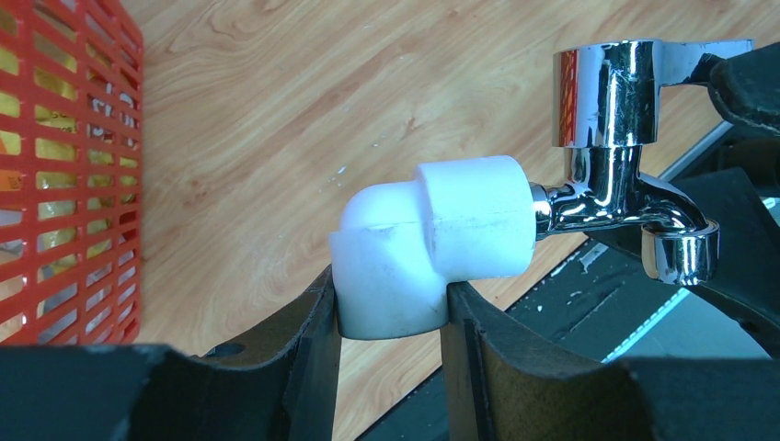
Query: If a horizontal line swept up the image from its bottom edge, which would it touch first, the white fitting or the silver faucet?
Result: the white fitting
Query: Approaching the white fitting to sweep it apart from the silver faucet: come at it from the right or left, in camera terms?
Result: right
Query: In an unmirrored copy of the camera image, which side of the white fitting would the silver faucet appear on: left or right?
Result: right
